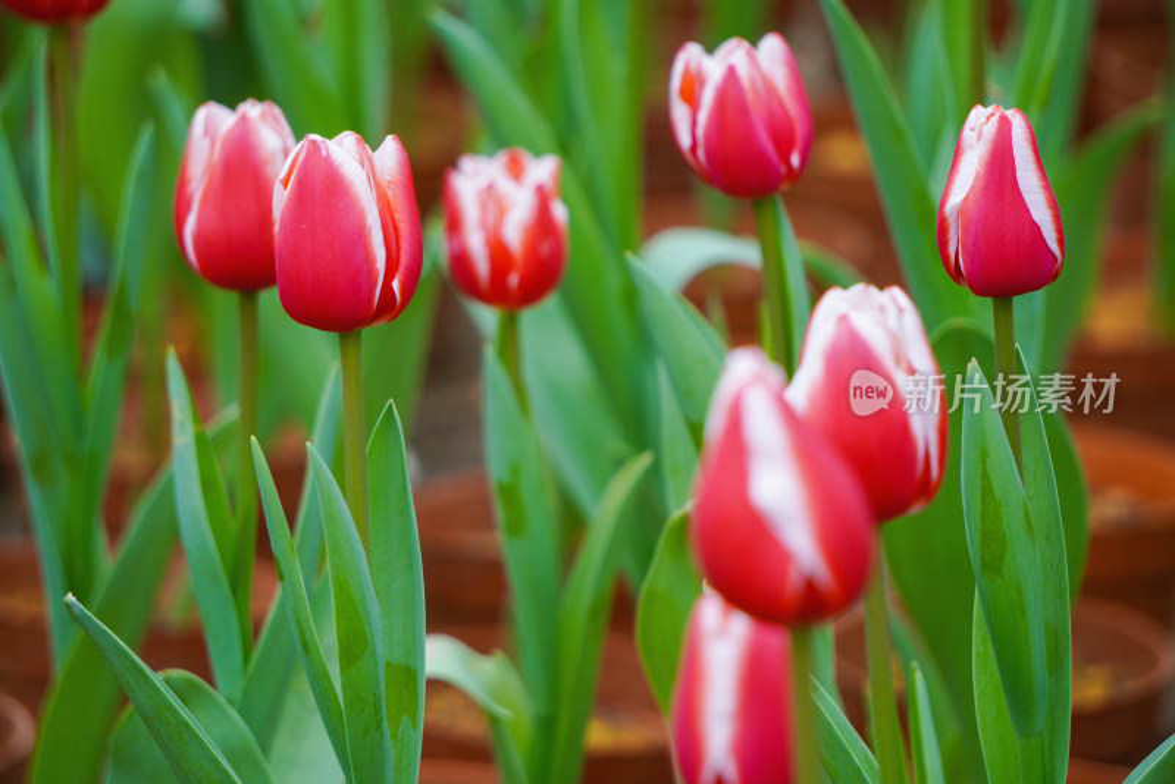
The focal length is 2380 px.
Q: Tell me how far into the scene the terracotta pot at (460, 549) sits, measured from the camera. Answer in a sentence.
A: I'd estimate 1351 millimeters.
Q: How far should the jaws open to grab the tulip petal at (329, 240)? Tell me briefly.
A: Around 31 millimeters across.
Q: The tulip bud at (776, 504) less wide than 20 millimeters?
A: no
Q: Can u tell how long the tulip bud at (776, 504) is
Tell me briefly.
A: Maybe 66 millimeters.
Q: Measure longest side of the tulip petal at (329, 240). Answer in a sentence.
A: I make the tulip petal at (329, 240) about 57 millimeters.
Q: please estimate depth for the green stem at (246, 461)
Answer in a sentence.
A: It's 852 millimeters away.
